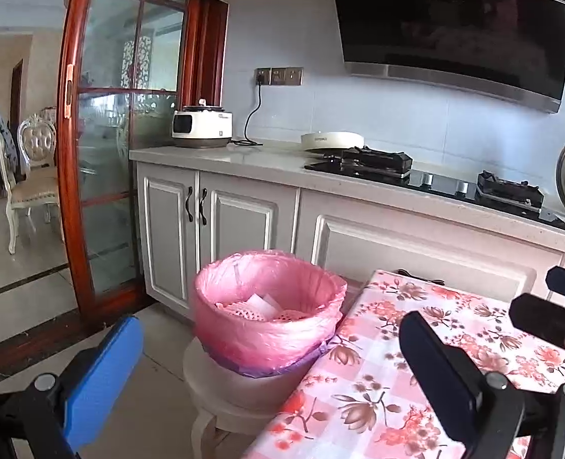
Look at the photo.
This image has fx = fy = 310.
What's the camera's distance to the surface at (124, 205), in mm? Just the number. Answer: 1401
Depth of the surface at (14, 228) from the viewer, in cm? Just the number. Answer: 175.1
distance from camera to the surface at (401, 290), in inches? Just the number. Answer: 26.2
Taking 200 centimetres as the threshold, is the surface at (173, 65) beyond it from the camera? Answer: no
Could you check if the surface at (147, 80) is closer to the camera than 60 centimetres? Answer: no
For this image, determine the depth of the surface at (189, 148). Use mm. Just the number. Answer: 1298
